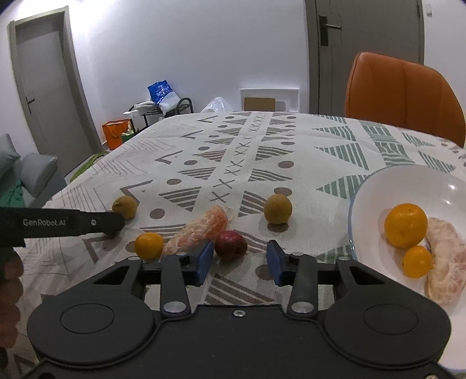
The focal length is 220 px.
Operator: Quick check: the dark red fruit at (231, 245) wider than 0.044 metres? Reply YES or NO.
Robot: NO
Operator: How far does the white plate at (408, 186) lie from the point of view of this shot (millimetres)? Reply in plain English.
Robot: The white plate at (408, 186) appears at a camera distance of 167 millimetres.
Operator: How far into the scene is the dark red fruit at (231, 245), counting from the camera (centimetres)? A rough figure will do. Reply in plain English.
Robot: In this image, the depth of the dark red fruit at (231, 245) is roughly 16 centimetres.
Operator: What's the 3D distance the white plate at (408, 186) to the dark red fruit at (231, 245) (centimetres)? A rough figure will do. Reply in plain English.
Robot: The white plate at (408, 186) and the dark red fruit at (231, 245) sit about 18 centimetres from each other.
